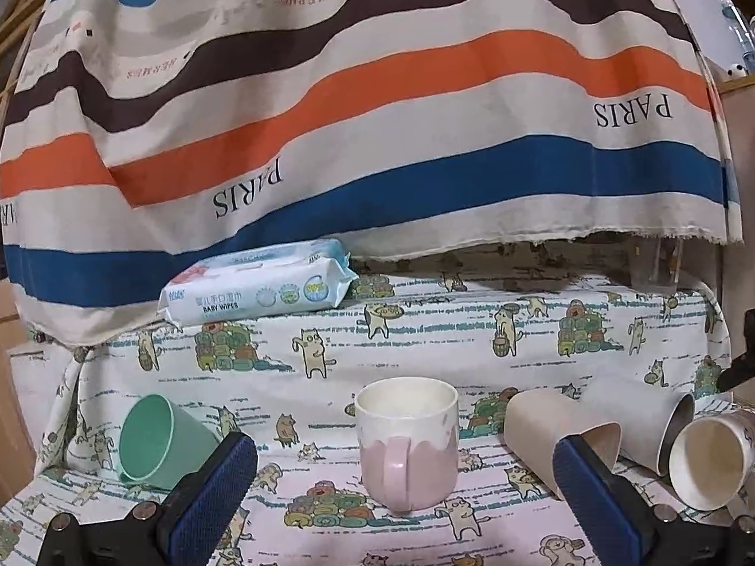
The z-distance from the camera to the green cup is twenty-six centimetres.
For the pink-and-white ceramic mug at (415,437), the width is eight centimetres.
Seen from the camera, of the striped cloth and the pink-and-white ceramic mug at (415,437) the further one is the striped cloth.
